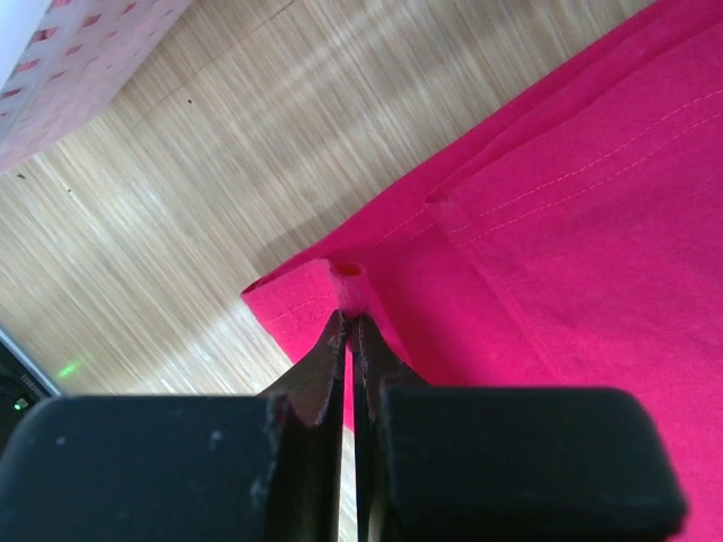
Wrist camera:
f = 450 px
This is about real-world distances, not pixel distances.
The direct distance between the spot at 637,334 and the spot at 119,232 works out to 9.3 inches.
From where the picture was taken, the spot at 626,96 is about 4.7 inches away.
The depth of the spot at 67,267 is 10.2 inches.
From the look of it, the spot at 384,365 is 4.0 inches from the camera.
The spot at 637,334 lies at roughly 5.9 inches from the camera.
